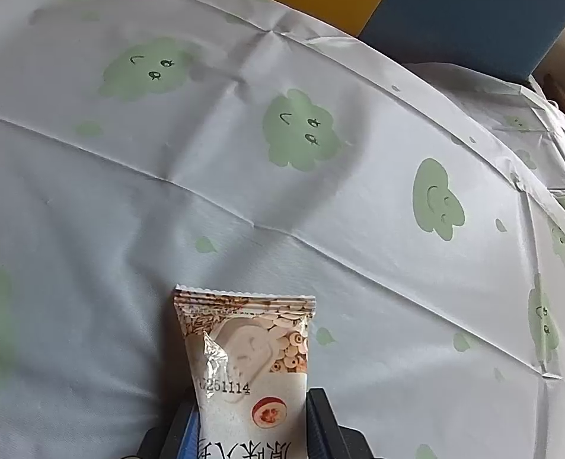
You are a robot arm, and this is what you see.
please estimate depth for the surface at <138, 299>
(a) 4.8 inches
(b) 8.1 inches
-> a
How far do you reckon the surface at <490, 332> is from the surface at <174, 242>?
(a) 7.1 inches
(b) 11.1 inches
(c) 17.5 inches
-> a
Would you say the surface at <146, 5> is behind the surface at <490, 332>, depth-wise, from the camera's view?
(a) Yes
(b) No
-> a
